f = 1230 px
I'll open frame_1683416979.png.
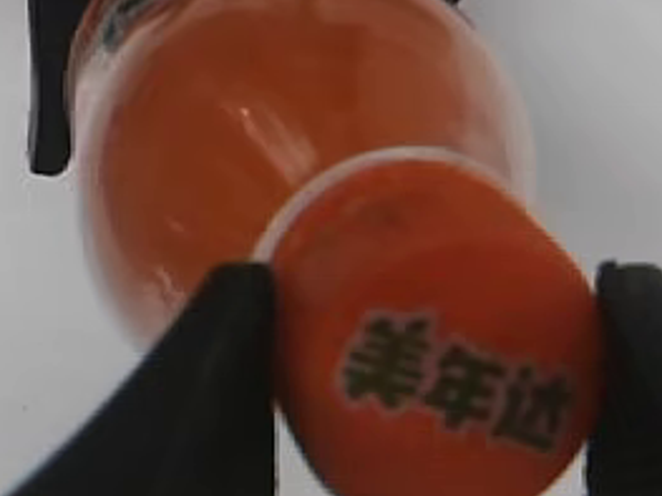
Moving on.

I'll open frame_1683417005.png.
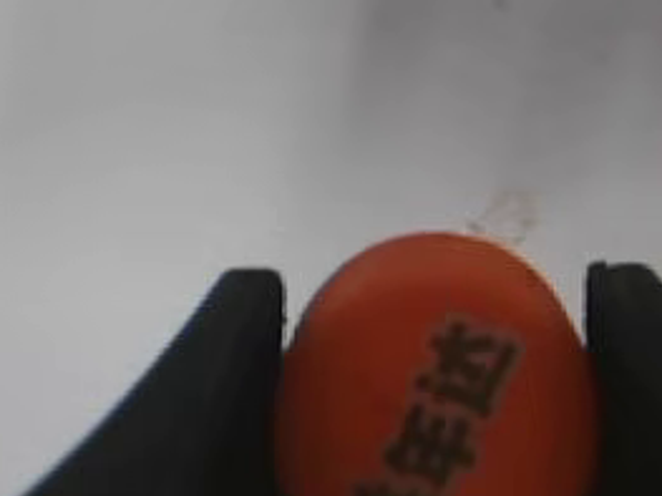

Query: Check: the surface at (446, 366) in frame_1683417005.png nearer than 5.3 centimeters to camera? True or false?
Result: false
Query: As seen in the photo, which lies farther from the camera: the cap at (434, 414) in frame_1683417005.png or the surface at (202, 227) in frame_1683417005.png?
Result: The surface at (202, 227) in frame_1683417005.png sits farther back.
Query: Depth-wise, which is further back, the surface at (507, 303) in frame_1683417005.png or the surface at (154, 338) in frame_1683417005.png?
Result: It would be the surface at (154, 338) in frame_1683417005.png.
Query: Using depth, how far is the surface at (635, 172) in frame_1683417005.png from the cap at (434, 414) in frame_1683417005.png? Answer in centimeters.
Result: roughly 6.0 centimeters
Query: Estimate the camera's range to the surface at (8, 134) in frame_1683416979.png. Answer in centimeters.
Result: Roughly 32.8 centimeters from the viewpoint.
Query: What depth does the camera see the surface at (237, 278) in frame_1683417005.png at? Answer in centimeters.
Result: That's 11.8 centimeters.
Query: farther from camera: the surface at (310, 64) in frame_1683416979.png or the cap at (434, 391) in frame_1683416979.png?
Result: The surface at (310, 64) in frame_1683416979.png.
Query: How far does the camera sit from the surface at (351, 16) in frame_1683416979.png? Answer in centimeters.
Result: 15.7 centimeters or so.
